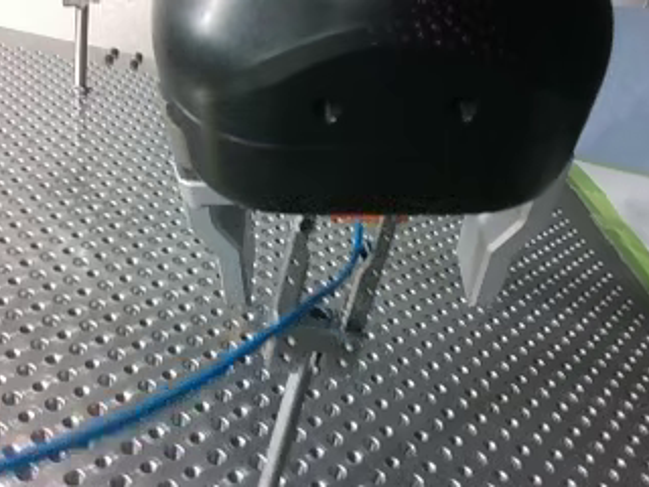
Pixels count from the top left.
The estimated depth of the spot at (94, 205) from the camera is 45.8 cm.
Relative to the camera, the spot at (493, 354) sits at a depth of 41.6 cm.
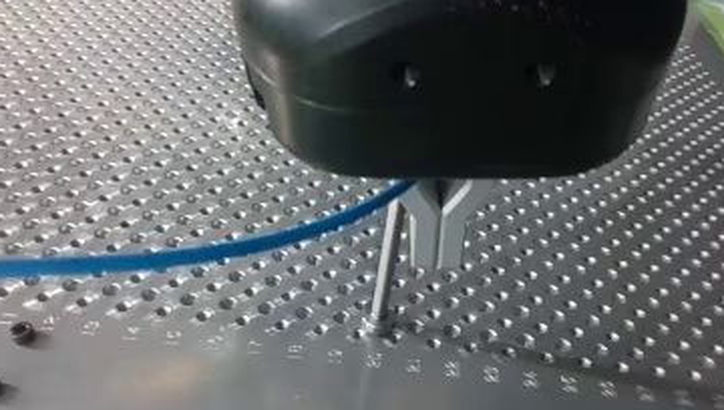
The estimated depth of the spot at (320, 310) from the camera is 32.7 cm.
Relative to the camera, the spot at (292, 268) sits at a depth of 34.9 cm.
